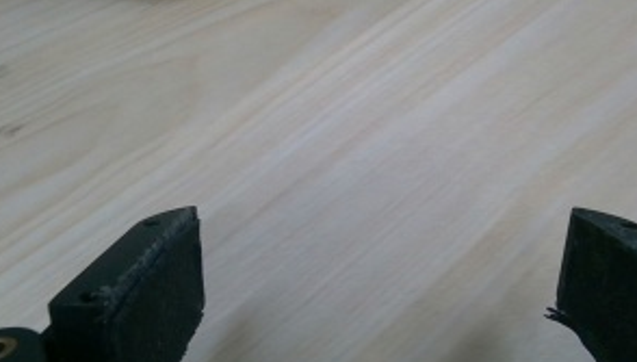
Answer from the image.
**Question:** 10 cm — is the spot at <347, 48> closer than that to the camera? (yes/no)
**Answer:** no

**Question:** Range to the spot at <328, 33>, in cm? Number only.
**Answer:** 17.7

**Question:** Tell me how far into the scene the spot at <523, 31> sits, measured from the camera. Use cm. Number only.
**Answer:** 17.6

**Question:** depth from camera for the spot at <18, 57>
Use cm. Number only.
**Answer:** 17.3

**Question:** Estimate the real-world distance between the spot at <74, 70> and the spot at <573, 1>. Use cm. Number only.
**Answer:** 19.0

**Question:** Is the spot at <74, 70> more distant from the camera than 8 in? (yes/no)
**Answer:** no

